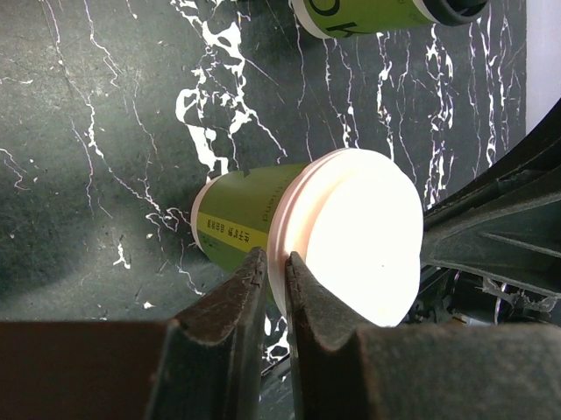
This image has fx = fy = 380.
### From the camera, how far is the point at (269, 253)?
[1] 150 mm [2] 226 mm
[1] 150 mm

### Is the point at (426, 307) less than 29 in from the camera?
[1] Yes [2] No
[1] Yes

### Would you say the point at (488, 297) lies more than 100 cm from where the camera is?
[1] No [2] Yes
[1] No

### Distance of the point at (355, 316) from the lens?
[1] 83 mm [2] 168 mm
[1] 83 mm

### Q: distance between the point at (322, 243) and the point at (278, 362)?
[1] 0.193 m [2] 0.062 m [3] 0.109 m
[1] 0.193 m

